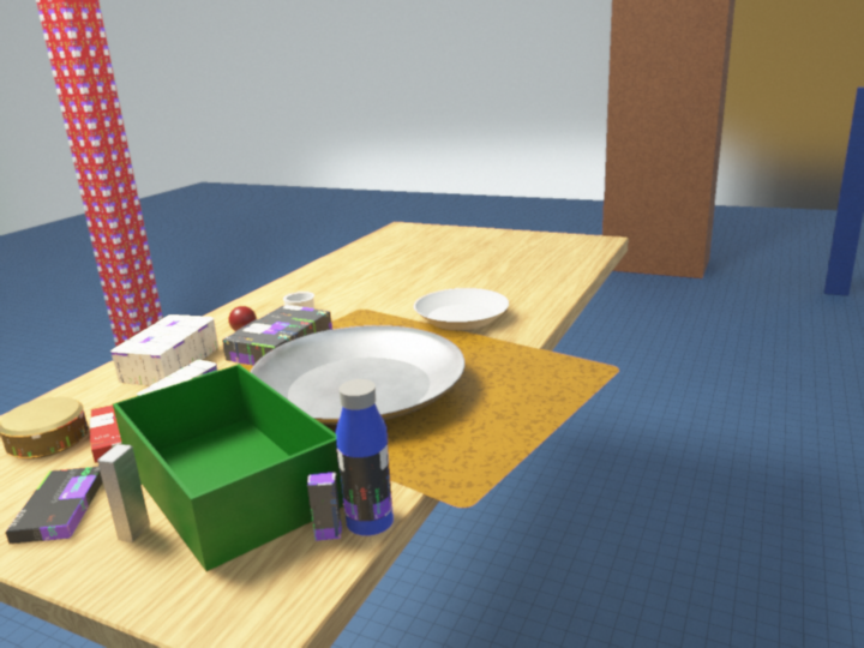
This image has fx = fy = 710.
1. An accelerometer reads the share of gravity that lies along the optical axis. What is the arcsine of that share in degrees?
22
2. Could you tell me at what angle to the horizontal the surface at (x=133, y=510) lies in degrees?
90
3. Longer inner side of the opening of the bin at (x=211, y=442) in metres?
0.211
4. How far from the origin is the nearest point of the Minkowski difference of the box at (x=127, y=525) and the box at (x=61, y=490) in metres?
0.045
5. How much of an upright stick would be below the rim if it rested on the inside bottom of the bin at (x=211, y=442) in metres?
0.068
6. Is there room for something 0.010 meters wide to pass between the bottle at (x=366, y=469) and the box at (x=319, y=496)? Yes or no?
No
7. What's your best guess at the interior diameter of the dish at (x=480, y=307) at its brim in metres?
0.140
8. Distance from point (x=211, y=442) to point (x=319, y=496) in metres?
0.227
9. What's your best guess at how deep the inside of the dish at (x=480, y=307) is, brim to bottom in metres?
0.020
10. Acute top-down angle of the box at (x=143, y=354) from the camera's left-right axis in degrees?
75
